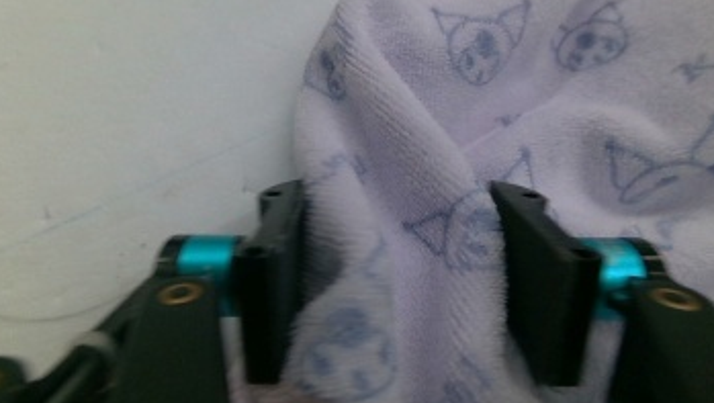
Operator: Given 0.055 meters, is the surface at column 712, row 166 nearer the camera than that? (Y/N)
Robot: N
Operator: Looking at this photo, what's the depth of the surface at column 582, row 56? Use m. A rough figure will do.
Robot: 0.13 meters
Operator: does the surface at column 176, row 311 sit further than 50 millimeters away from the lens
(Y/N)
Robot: Y
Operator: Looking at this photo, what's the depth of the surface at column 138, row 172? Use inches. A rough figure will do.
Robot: 5 inches
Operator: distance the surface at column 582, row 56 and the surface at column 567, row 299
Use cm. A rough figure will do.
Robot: 9 centimeters
